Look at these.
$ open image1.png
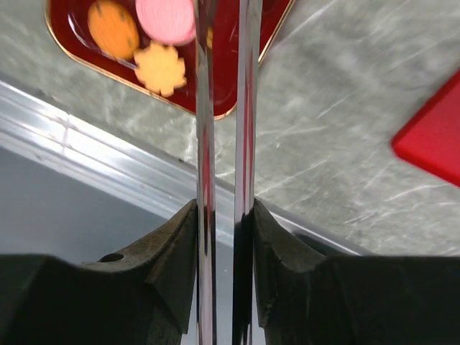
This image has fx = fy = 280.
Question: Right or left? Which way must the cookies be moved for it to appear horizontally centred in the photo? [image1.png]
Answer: right

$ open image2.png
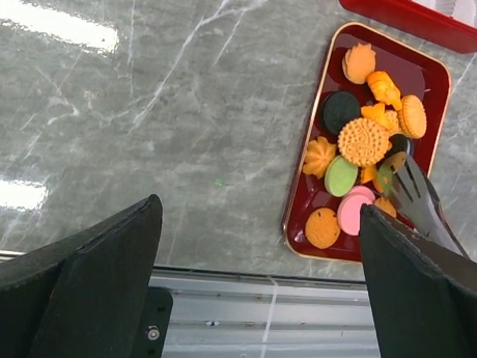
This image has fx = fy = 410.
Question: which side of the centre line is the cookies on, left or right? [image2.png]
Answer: right

